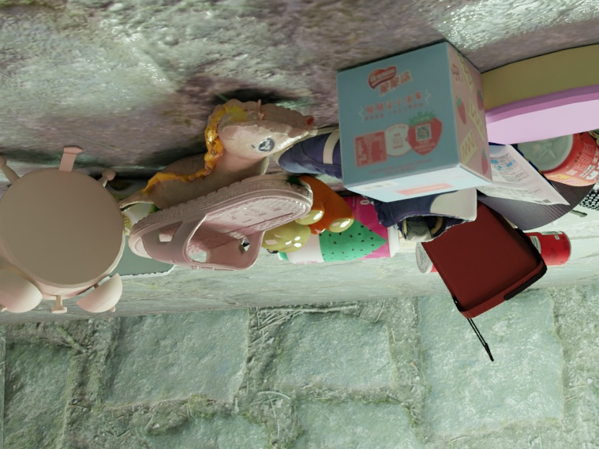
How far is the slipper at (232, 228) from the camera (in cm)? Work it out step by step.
Edge pixels: (134, 253), (311, 189)
Physical size across the view ≈ 19.0 cm
Size in the image = √((311 − 134)² + (253 − 189)²) = 188 px
Focal length ≈ 720 px
Depth = focal length × physical size / size in the image = 720 × 19.0 / 188 = 72.8 cm
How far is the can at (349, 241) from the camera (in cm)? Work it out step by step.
Edge pixels: (277, 253), (399, 242)
Physical size across the view ≈ 16.8 cm
Size in the image = √((399 − 277)² + (253 − 242)²) = 122 px
Depth = focal length × physical size / size in the image = 720 × 16.8 / 122 = 99.1 cm
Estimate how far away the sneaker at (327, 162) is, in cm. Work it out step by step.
Edge pixels: (289, 148), (462, 223)
Physical size across the view ≈ 18.1 cm
Size in the image = √((462 − 289)² + (223 − 148)²) = 189 px
Depth = focal length × physical size / size in the image = 720 × 18.1 / 189 = 69.0 cm
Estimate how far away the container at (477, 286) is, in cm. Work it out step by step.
Edge pixels: (421, 246), (492, 356)
Physical size across the view ≈ 16.4 cm
Size in the image = √((492 − 421)² + (356 − 246)²) = 131 px
Depth = focal length × physical size / size in the image = 720 × 16.4 / 131 = 90.1 cm
